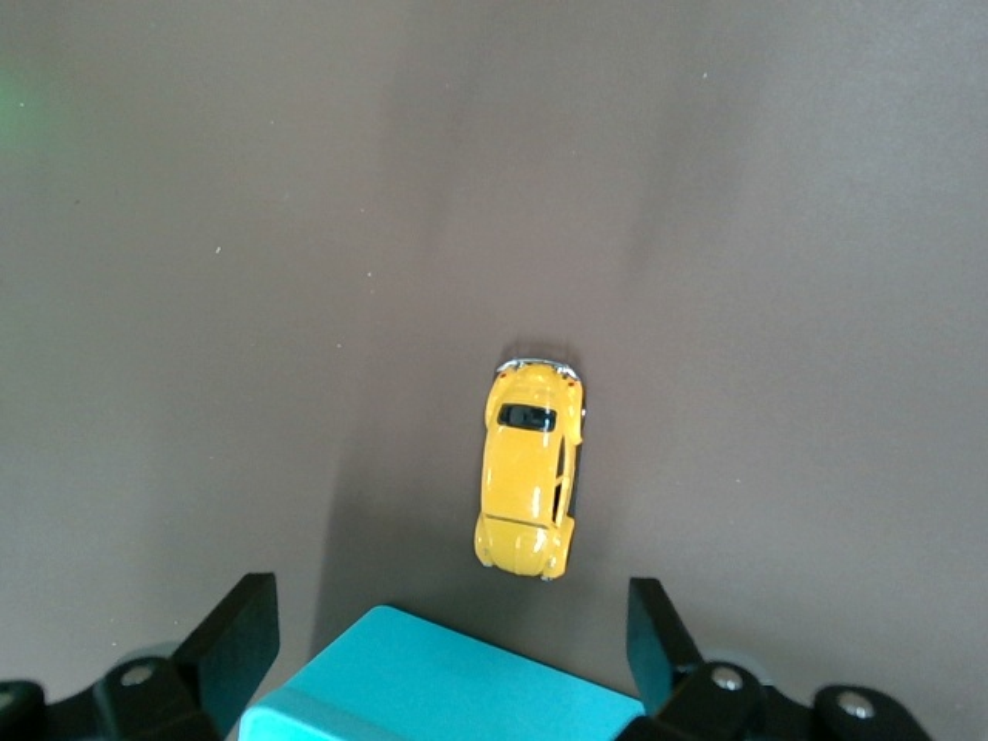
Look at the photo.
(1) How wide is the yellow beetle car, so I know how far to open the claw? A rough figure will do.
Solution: 2 in
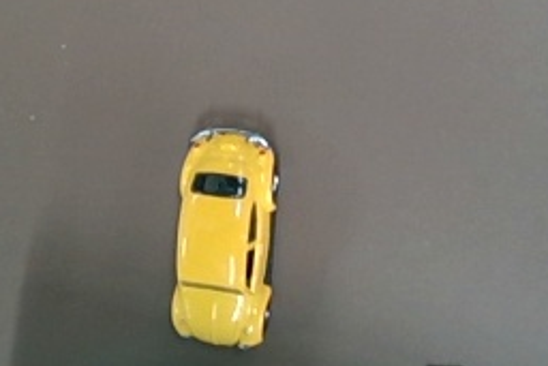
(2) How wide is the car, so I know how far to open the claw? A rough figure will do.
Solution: 2 in
